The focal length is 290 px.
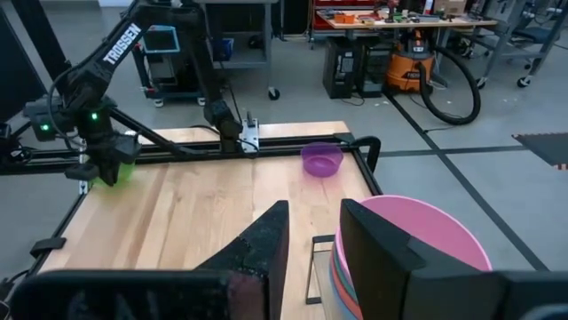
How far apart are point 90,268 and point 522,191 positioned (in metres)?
2.47

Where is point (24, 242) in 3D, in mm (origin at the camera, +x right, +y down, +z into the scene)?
(-559, 171, 609)

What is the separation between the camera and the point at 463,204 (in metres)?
1.87

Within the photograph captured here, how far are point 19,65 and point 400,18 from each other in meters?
3.81

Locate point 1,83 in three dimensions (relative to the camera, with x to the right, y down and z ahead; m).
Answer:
(-2.535, -0.707, 2.546)

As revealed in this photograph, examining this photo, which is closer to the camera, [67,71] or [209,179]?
[67,71]

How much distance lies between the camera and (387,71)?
10.289 feet

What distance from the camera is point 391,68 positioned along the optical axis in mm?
3124

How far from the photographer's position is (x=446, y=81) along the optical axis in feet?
11.05

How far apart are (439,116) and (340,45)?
1.20 m

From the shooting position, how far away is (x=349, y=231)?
93 mm

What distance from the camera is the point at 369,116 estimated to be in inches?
110.39

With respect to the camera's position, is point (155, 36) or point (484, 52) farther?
point (484, 52)

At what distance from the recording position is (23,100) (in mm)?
2797

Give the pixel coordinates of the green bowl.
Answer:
(122, 171)

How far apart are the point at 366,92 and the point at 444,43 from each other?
103.1cm

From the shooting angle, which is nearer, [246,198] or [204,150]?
[246,198]

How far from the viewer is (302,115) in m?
2.82
